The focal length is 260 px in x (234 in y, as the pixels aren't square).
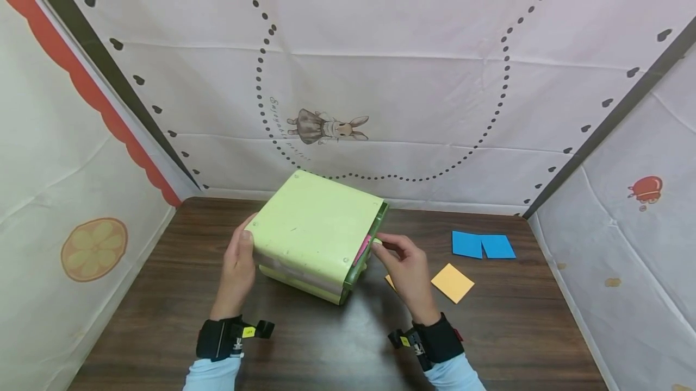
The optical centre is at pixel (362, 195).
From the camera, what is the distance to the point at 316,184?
20.45 inches

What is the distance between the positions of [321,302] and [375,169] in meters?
0.372

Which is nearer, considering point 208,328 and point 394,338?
point 208,328

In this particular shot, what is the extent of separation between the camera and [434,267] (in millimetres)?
651

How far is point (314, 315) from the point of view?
571mm

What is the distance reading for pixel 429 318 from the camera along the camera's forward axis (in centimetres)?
39.5

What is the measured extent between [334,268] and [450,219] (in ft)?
1.530

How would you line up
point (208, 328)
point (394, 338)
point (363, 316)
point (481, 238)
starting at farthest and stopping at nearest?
1. point (481, 238)
2. point (363, 316)
3. point (394, 338)
4. point (208, 328)

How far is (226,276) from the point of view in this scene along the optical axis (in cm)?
41.3

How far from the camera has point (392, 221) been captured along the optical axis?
0.767 metres

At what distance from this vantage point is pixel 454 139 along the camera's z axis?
60.3 cm

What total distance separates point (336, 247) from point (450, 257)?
1.223 feet

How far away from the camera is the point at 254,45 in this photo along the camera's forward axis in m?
0.430

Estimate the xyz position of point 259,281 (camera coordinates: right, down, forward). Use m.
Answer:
(-0.240, 0.224, 0.620)

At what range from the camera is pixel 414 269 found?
16.63 inches

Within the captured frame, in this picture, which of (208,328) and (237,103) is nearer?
(208,328)

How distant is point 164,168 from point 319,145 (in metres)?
0.385

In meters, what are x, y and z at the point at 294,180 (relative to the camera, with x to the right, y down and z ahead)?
(-0.132, -0.035, 0.521)

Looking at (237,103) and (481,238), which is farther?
(481,238)

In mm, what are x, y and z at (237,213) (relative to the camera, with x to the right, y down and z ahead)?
(-350, 55, 744)

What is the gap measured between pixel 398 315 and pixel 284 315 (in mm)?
246

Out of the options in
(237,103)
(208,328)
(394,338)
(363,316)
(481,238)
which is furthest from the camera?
(481,238)

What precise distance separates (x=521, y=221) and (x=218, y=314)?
78.3 cm
